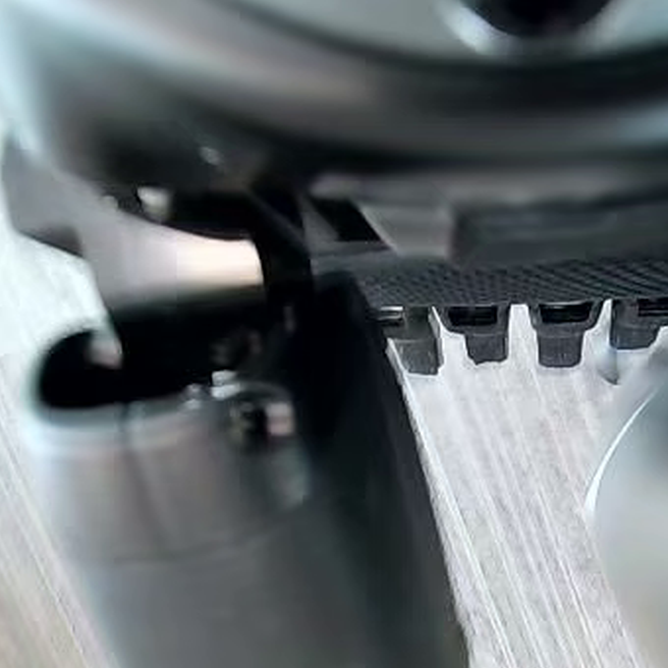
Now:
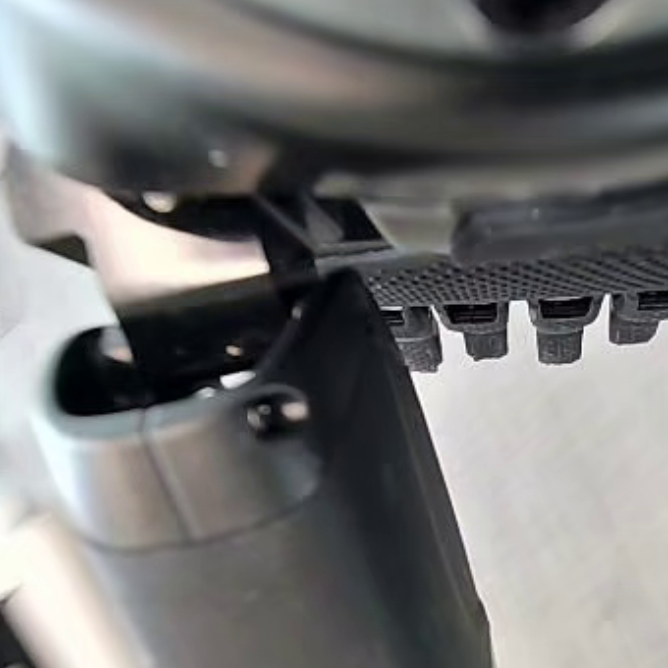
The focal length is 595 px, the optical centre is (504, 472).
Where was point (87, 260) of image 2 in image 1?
on the gripper
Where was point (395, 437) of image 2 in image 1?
on the gripper
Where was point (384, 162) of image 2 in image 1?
on the gripper
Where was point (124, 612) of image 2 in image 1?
on the gripper
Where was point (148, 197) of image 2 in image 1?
on the gripper
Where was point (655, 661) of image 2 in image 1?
hidden
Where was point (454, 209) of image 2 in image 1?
on the gripper
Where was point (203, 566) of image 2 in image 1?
on the gripper
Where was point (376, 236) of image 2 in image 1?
on the gripper
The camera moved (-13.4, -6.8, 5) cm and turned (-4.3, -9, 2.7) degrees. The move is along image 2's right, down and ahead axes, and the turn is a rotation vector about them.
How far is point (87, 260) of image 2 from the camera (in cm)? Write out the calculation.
In image 1: it moves with the camera, so can't triangulate
Estimated depth ≈ 5.6 cm
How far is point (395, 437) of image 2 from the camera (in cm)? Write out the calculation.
In image 1: it moves with the camera, so can't triangulate
Estimated depth ≈ 6.5 cm
